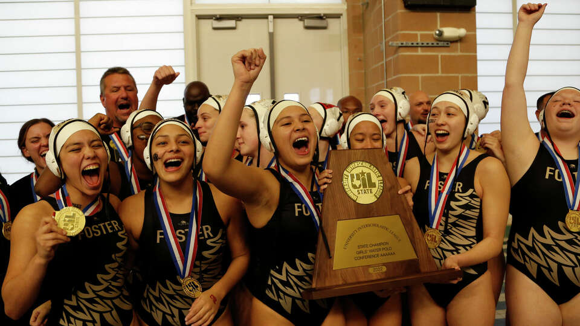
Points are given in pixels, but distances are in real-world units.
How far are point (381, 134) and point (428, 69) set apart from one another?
323 centimetres

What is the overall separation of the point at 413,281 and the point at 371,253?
24 centimetres

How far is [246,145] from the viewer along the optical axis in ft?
10.6

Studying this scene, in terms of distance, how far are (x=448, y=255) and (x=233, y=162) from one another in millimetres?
1324

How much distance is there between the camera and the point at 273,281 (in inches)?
91.9

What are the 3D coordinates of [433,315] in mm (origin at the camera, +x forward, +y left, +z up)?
(2557, -808, -859)

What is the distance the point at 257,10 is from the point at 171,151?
16.9 feet

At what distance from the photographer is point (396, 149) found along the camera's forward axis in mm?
3557

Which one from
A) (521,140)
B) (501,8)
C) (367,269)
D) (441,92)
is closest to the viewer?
(367,269)

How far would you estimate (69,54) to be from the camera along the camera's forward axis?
22.8ft

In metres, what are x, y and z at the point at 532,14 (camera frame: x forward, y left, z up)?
(2.62, -1.40, 0.86)

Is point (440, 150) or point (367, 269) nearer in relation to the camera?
point (367, 269)

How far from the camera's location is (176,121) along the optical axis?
2521 millimetres

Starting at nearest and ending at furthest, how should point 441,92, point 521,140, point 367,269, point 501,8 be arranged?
1. point 367,269
2. point 521,140
3. point 441,92
4. point 501,8

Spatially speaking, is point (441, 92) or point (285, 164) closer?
point (285, 164)

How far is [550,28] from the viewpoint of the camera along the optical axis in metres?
7.41

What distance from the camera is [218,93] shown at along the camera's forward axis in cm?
704

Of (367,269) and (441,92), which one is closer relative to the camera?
(367,269)

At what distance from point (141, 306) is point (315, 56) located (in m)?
5.50

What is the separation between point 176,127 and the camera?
248 cm

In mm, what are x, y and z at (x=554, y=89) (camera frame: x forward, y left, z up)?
(7387, -4311, 1204)

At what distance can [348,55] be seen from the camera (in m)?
7.21

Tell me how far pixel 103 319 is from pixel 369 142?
186cm
